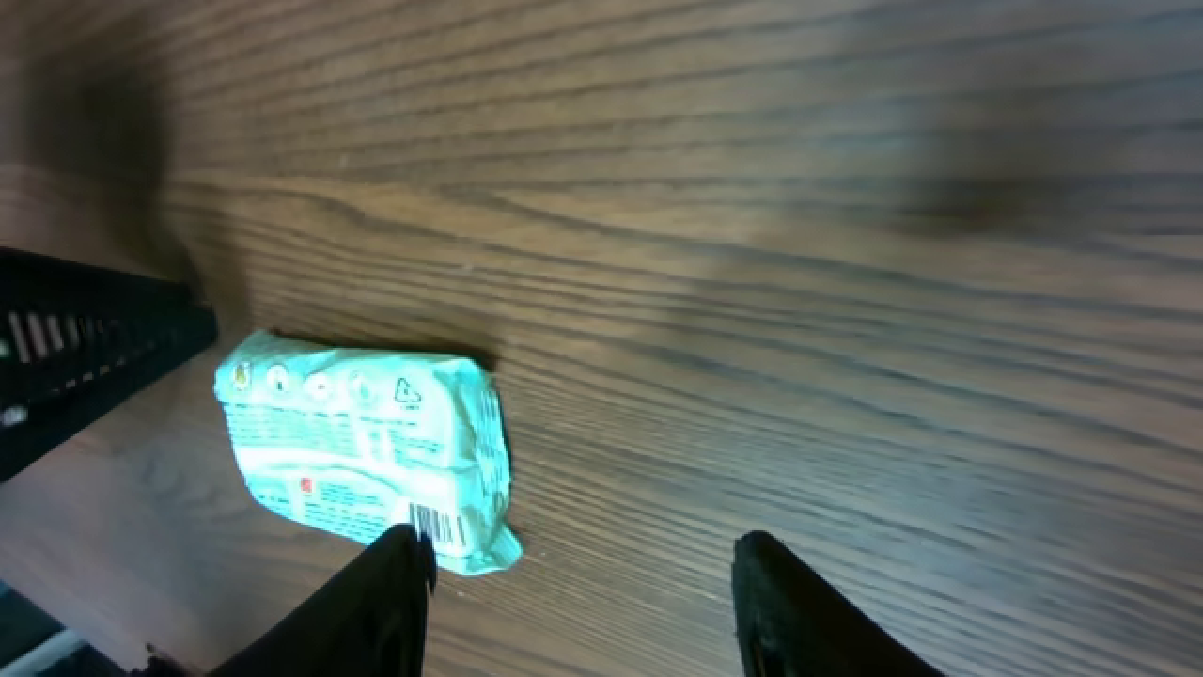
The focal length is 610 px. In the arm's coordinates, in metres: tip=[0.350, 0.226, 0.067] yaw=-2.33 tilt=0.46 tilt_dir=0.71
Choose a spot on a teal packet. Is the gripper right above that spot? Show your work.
Teal packet: pixel (367, 452)
Going straight down, the gripper lands at: (727, 375)
Error right in the picture ≈ -0.119 m
Error up in the picture ≈ -0.049 m
Picture right, in the arm's axes = (cos(yaw), sin(yaw)) = (cos(-2.33), sin(-2.33)) = (-0.688, -0.725)
Picture up, in the arm's axes = (-sin(yaw), cos(yaw)) = (0.725, -0.688)
Move = error right · picture right + error up · picture up = -0.119 · (-0.688, -0.725) + (-0.049) · (0.725, -0.688) = (0.046, 0.120) m
New position = tip + move = (0.350, 0.226) + (0.046, 0.120) = (0.396, 0.346) m
Distance to move = √(0.046² + 0.120²) = 0.129 m
Lined up (within 0.02 m)? 0.129 ≥ 0.02, so no
